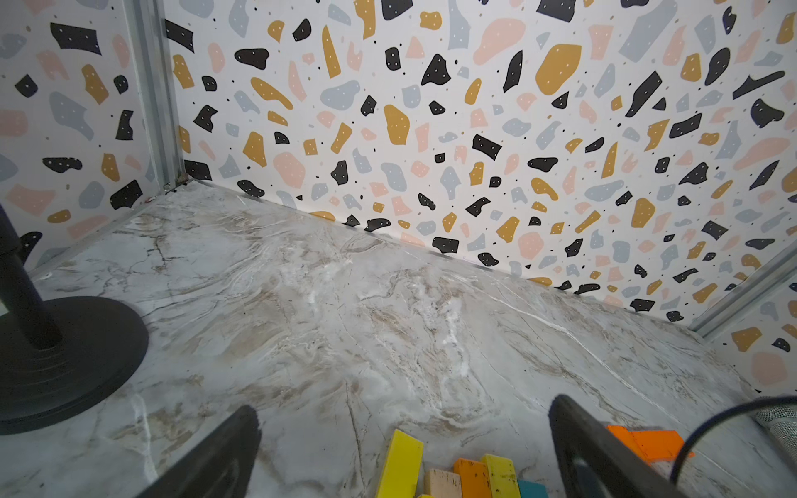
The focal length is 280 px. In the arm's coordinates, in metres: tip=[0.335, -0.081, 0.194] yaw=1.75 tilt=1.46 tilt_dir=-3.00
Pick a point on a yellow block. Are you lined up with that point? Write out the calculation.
Yellow block: pixel (402, 462)
Where the gripper would land if lowered straight down: below the picture
Offset right in the picture ≈ 0.062 m
Offset up in the picture ≈ 0.060 m
Picture right, in the arm's axes = (cos(yaw), sin(yaw)) = (cos(1.75), sin(1.75)) = (-0.178, 0.984)
Picture up, in the arm's axes = (-sin(yaw), cos(yaw)) = (-0.984, -0.178)
Move = offset right × picture right + offset up × picture up = 0.062 × (-0.178, 0.984) + 0.060 × (-0.984, -0.178) = (-0.070, 0.050) m
Target = tip + move = (0.335, -0.081) + (-0.070, 0.050) = (0.265, -0.031) m
Distance to move = √((-0.070)² + 0.050²) = 0.086 m
Lined up (within 0.02 m)? 0.086 ≥ 0.02, so no
